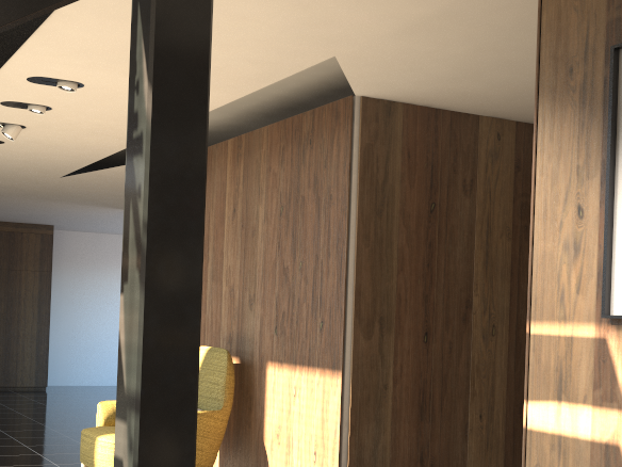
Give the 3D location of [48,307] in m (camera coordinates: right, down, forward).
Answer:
(-4.28, 1.20, 15.11)

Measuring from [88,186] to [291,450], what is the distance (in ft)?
16.9

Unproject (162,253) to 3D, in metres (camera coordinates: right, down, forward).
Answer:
(-0.40, 0.05, 2.50)

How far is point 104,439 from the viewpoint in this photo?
6.11 m

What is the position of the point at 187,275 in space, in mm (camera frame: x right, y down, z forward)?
(-332, 113, 2533)

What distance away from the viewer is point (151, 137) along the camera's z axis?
8.22 ft

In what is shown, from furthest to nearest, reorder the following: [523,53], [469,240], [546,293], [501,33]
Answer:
[469,240], [523,53], [501,33], [546,293]

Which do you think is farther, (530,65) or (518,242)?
(518,242)

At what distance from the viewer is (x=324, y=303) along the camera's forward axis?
19.4 ft

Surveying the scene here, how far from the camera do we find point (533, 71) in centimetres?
522

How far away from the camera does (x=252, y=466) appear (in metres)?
6.60

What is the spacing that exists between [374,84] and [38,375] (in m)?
11.0

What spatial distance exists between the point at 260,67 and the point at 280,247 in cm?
158

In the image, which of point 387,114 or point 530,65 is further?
point 387,114

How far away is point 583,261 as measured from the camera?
3361 mm

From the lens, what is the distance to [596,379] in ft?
10.7

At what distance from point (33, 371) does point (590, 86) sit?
13022 millimetres

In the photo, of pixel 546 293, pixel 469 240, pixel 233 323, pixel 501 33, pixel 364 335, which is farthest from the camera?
pixel 233 323

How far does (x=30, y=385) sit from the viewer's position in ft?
48.8

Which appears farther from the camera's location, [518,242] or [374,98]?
[518,242]

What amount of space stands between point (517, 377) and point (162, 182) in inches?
171

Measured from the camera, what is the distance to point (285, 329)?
6324mm

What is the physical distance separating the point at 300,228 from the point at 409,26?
6.78 feet
